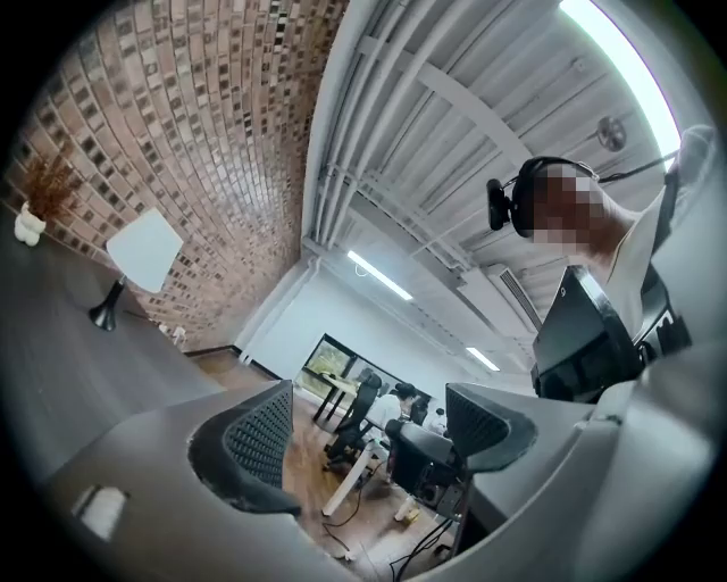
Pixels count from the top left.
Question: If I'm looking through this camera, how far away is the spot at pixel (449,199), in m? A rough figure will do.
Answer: 1.65 m.

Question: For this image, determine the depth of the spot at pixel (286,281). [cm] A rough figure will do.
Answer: 340 cm.

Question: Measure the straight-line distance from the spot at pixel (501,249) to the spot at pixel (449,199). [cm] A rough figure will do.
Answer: 88 cm.

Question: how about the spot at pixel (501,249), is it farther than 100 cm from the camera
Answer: Yes.

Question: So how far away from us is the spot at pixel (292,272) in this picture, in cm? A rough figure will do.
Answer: 349 cm.

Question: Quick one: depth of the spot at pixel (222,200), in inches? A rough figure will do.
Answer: 35 in.

